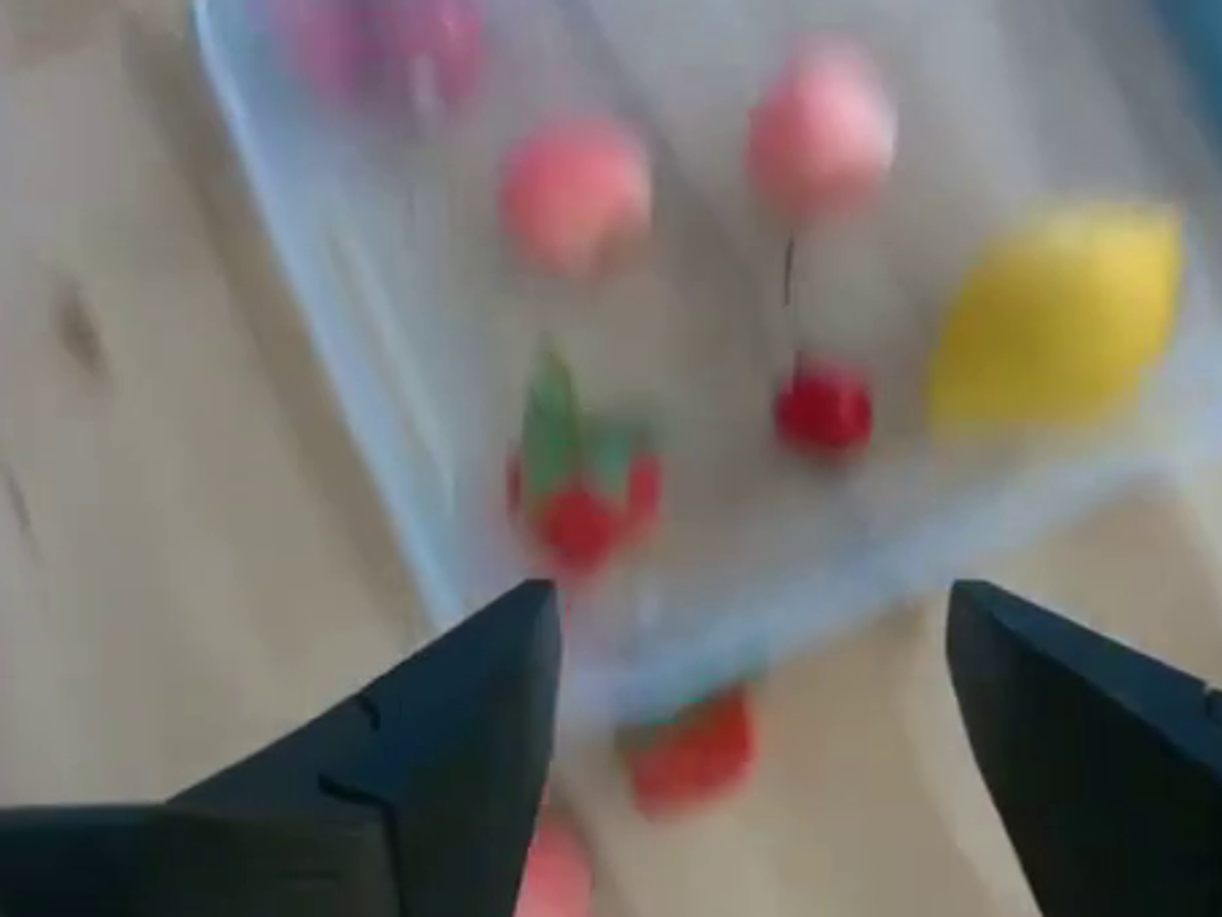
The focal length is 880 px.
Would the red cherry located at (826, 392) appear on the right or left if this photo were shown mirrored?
left
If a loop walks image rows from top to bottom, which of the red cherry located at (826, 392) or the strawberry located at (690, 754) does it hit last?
the strawberry
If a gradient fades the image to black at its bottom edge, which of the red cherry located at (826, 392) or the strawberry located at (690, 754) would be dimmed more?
the strawberry
